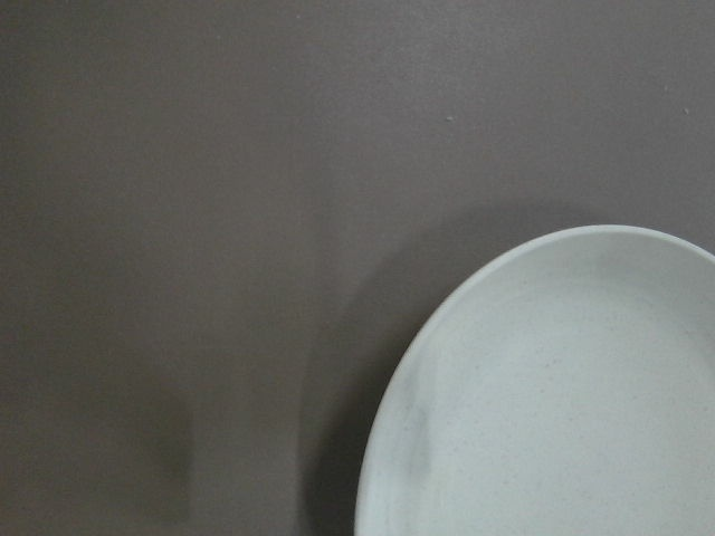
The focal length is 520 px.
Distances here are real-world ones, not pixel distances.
What's the length of the vector from the spot at (226, 299) to the spot at (544, 190)? Approx. 5.2 inches.
How far is the spot at (501, 115) from the spot at (321, 108)? Approx. 2.9 inches.
is the spot at (544, 190) behind the spot at (226, 299) depth-wise
Reply YES or NO. YES.
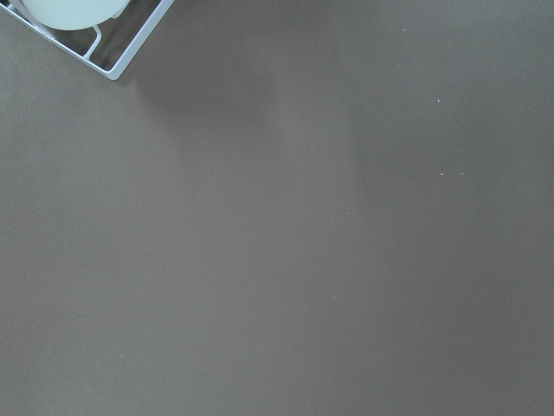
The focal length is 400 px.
What's the length of the vector from the spot at (243, 291) to the spot at (494, 40)? Approx. 12.4 inches.
How far is the spot at (276, 40) from the spot at (378, 133)? Approx. 4.8 inches.
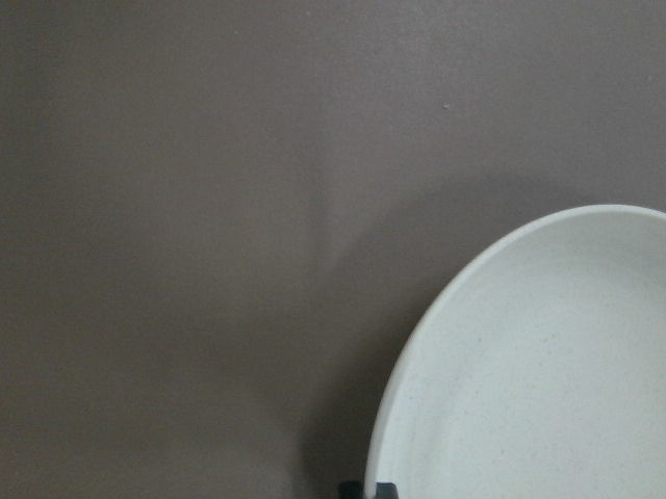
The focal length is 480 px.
What's the length of the vector from the spot at (269, 445) to the spot at (559, 94)? Approx. 7.5 inches.
How far is the spot at (594, 330) from the spot at (278, 420)? Approx. 5.3 inches.
